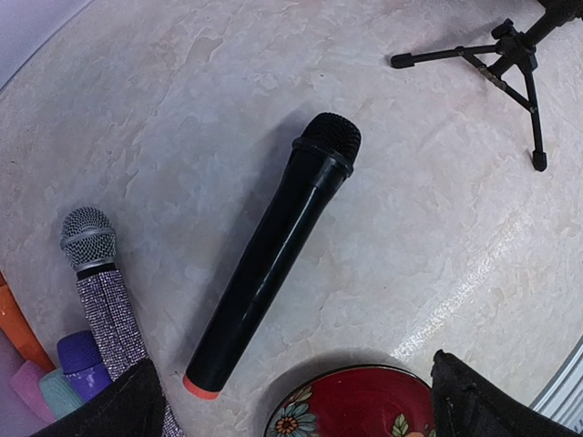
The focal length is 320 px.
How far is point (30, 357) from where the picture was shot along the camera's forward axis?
240 millimetres

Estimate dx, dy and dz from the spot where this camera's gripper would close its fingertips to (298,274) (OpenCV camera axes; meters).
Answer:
(0.003, -0.006, 0.163)

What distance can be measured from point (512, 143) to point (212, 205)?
298mm

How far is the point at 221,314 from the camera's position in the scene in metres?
0.225

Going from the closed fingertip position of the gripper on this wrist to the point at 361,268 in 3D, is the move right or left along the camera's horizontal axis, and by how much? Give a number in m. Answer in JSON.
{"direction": "right", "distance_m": 0.055}

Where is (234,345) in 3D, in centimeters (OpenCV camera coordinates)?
(-4.3, 9.4, 22.4)

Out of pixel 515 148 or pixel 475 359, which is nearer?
pixel 475 359

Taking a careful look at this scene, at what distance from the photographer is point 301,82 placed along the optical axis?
274 mm

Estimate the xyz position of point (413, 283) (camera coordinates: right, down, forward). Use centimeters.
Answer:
(10.2, 5.5, 25.6)

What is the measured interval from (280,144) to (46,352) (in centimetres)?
32.0

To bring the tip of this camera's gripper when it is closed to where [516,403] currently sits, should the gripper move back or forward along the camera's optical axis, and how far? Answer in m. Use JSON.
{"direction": "back", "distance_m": 0.037}

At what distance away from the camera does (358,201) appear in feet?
0.864

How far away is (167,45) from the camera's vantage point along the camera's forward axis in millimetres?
279

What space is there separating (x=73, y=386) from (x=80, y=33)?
0.381 m

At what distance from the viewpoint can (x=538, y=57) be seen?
28.3 centimetres

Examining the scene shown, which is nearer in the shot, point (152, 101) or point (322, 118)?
point (322, 118)

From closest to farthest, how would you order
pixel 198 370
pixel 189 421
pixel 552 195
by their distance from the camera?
pixel 198 370 → pixel 189 421 → pixel 552 195

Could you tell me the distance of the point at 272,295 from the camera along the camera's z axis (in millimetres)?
231

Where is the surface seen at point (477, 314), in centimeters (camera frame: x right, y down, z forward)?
(17.0, 8.7, 25.3)

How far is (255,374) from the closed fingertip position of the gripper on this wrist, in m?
0.177

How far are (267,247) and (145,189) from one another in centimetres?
12.7

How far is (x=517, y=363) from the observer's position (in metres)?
0.247

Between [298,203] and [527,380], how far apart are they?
30.4 centimetres

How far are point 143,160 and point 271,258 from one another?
0.491 ft

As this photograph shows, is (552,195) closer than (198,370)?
No

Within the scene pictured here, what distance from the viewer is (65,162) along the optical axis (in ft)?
0.875

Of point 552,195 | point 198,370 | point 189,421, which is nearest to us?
point 198,370
